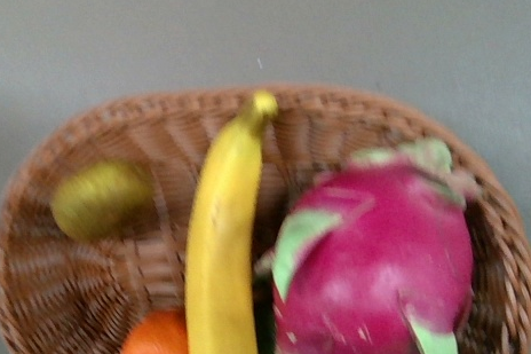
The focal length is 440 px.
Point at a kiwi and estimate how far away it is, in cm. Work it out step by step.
Location: (100, 198)
Edges: (57, 223), (148, 173)
Span in pixels = sqrt((148 - 57)^2 + (223 - 173)^2) = 104 px
True span ≈ 7.0 cm
Depth = focal length * true span / span in pixels = 440 * 7.0 / 104 = 29.6 cm
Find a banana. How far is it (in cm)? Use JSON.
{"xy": [222, 275], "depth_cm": 26.6}
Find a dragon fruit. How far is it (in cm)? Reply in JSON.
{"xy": [375, 270], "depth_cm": 20.1}
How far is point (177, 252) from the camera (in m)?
0.343
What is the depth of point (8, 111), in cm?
37.8
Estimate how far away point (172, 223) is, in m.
0.342
